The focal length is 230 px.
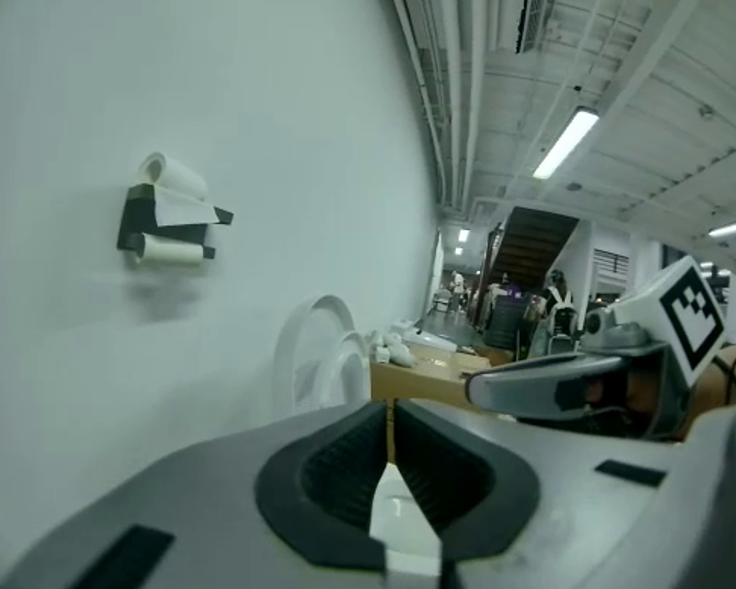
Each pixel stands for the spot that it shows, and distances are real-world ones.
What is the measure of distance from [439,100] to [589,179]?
240.7 cm

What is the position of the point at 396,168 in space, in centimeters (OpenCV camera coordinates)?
(18.2, -86.7, 143.3)

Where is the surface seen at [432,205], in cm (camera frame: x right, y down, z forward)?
(97.3, -137.3, 324.8)

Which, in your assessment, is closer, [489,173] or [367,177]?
[367,177]

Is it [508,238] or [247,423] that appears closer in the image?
[247,423]

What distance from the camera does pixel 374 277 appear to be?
149.1 cm

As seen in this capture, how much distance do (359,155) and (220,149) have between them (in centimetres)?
70.6

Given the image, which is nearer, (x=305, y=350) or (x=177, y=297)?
(x=177, y=297)

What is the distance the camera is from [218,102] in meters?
0.34

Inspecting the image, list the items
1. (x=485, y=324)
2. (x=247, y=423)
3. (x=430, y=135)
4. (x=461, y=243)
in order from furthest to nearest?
(x=461, y=243) > (x=485, y=324) > (x=430, y=135) > (x=247, y=423)

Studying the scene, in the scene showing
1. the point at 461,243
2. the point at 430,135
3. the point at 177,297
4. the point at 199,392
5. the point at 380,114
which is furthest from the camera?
the point at 461,243

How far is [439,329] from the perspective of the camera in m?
4.32

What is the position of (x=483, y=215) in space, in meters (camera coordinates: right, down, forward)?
(2.367, -1.624, 4.176)

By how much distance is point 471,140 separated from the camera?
1839 mm

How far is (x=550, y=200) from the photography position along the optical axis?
9.400 feet

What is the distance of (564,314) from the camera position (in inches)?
79.29

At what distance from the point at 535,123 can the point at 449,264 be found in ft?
14.85

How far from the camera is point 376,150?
109.0cm

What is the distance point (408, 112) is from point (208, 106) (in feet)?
5.24

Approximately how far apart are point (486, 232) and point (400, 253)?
163.39 inches

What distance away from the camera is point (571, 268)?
3.23 m

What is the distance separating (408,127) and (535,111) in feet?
4.57

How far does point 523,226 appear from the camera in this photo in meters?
3.61
